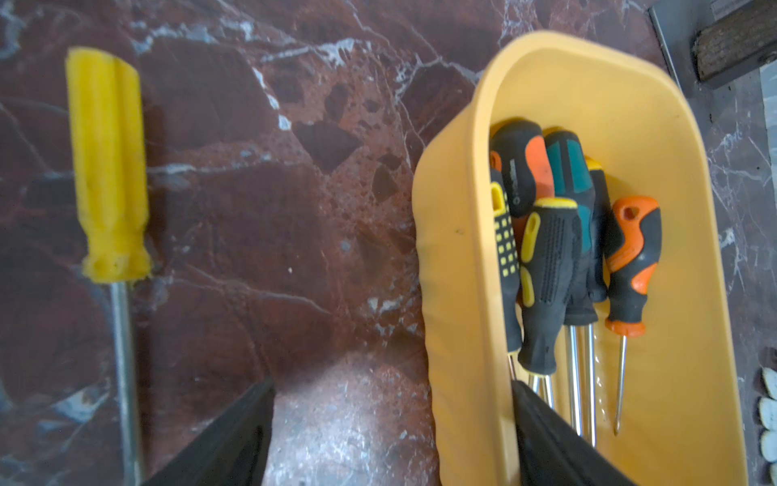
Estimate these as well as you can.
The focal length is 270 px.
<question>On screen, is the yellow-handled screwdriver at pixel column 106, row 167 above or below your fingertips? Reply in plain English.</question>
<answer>In the picture, the yellow-handled screwdriver at pixel column 106, row 167 is above the fingertips.</answer>
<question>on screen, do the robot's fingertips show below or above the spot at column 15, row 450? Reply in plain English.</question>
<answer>In the image, the robot's fingertips are above the spot at column 15, row 450.</answer>
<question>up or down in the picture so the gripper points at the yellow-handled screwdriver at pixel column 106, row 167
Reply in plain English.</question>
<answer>Head up to aim at the yellow-handled screwdriver at pixel column 106, row 167.</answer>
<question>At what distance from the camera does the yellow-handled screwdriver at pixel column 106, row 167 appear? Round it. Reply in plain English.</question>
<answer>Maybe 8 centimeters.</answer>
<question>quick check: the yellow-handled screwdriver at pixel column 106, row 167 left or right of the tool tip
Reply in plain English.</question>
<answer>The answer is left.</answer>
